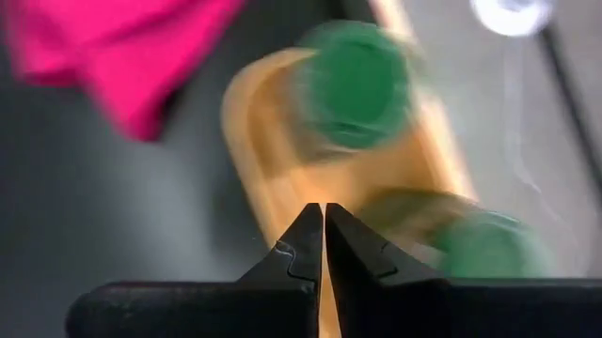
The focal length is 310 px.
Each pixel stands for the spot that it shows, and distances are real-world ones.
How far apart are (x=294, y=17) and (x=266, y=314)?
217 mm

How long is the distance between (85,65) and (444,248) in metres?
0.20

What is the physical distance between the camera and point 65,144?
193 mm

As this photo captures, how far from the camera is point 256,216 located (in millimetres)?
207

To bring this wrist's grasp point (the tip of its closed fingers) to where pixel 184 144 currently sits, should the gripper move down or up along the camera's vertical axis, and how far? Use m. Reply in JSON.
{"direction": "up", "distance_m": 0.035}

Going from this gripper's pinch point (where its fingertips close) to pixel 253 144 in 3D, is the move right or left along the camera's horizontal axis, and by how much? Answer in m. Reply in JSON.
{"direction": "left", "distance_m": 0.035}

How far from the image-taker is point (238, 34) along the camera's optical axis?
0.21m

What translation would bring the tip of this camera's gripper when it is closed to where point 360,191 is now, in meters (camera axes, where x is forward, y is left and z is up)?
(0.093, -0.028, 0.004)

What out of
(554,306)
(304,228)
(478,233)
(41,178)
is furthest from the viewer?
(41,178)

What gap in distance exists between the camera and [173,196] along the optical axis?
0.20m

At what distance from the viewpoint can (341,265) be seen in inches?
3.19

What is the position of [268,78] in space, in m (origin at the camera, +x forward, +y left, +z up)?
(0.158, 0.017, 0.047)

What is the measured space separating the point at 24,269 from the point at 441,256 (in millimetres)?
236

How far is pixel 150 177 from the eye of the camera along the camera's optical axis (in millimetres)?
199

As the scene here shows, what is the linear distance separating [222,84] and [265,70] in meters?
0.06

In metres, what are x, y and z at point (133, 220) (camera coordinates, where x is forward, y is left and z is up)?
(0.197, 0.109, -0.033)

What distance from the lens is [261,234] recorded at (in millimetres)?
207

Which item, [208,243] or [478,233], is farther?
[208,243]

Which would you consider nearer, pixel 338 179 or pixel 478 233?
pixel 478 233

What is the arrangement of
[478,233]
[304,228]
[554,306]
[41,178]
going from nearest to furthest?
[554,306]
[304,228]
[478,233]
[41,178]

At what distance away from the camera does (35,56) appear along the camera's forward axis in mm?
172

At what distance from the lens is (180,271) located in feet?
0.65

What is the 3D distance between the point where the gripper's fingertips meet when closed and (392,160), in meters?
0.11

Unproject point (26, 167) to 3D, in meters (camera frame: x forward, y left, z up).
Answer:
(0.190, 0.172, 0.001)

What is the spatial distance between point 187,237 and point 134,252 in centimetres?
3.5

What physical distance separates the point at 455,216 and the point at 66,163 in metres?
0.22

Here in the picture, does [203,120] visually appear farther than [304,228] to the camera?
Yes
